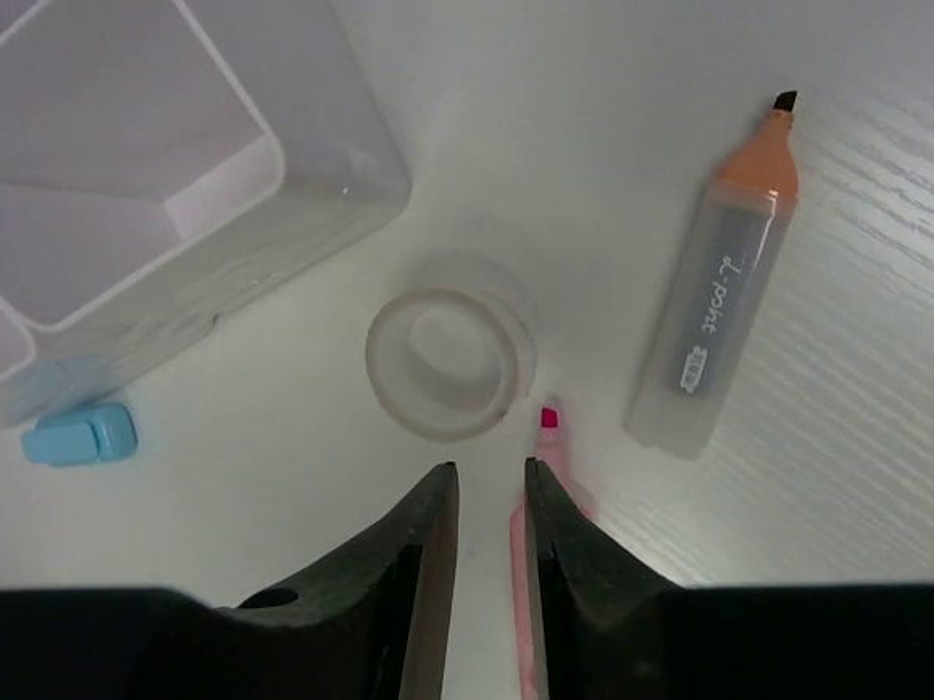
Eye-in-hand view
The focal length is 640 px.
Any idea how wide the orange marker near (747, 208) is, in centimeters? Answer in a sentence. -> The width across the orange marker near (747, 208) works out to 2.4 centimeters.
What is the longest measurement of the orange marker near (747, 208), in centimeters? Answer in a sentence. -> The overall length of the orange marker near (747, 208) works out to 10.3 centimeters.
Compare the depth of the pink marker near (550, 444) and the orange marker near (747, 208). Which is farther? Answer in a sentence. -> Of the two, the pink marker near (550, 444) and the orange marker near (747, 208), the farther is the pink marker.
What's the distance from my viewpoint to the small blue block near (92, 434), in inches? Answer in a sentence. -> Measured from the camera, the small blue block near (92, 434) is 9.9 inches away.
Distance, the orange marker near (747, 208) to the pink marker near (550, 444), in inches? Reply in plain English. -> Straight-line distance, the orange marker near (747, 208) to the pink marker near (550, 444): 3.5 inches.
